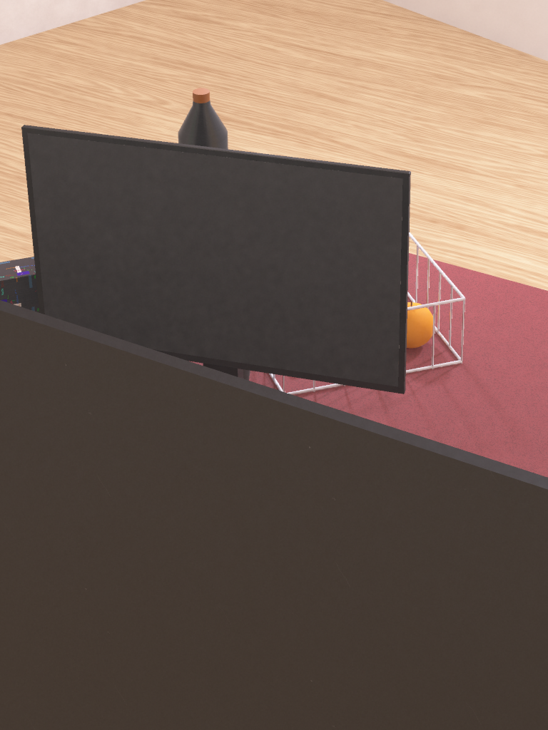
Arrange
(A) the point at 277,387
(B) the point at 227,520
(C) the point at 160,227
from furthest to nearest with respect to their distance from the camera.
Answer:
(A) the point at 277,387
(C) the point at 160,227
(B) the point at 227,520

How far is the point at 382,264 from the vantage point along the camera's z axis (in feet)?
8.294

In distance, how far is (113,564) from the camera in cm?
236.6

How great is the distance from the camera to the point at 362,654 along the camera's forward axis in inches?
86.14

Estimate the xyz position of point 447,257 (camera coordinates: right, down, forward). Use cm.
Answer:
(45.3, -28.0, 474.0)

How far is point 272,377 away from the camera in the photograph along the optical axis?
2.944 meters

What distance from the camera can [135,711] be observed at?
97.99 inches

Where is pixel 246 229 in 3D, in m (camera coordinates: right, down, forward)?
(-0.039, -0.191, 2.567)

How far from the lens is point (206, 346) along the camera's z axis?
105.99 inches

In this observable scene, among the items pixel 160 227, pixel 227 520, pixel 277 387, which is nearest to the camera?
pixel 227 520

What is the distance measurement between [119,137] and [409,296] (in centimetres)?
78.4

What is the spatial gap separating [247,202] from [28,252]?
92.23 inches

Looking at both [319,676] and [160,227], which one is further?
[160,227]

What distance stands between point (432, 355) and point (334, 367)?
1.171 feet

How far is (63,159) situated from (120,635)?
686mm

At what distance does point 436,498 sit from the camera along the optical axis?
2006 mm

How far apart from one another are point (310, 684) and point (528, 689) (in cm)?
31.6

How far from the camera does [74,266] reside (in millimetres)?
2692

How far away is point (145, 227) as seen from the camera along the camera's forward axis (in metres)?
2.618

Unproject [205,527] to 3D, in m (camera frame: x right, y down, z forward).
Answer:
(-0.085, 0.200, 2.236)

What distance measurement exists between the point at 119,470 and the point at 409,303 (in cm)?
87.8

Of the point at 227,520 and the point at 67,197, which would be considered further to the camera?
the point at 67,197
